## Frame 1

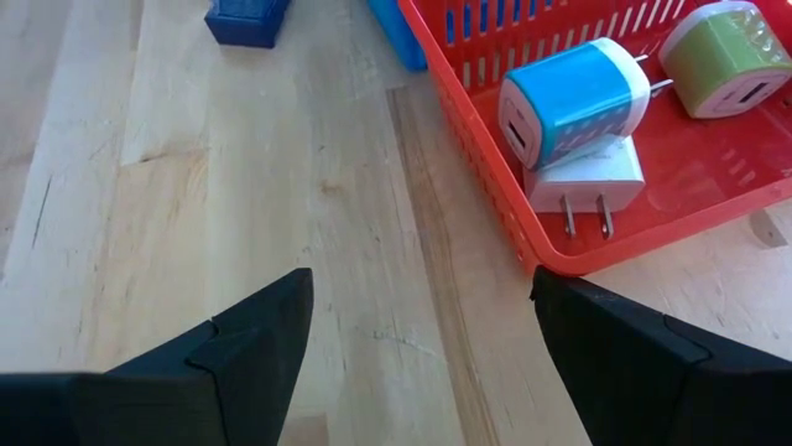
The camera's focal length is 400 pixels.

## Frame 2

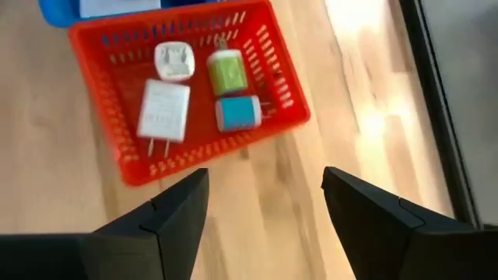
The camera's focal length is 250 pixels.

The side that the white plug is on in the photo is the left.
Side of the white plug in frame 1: right.
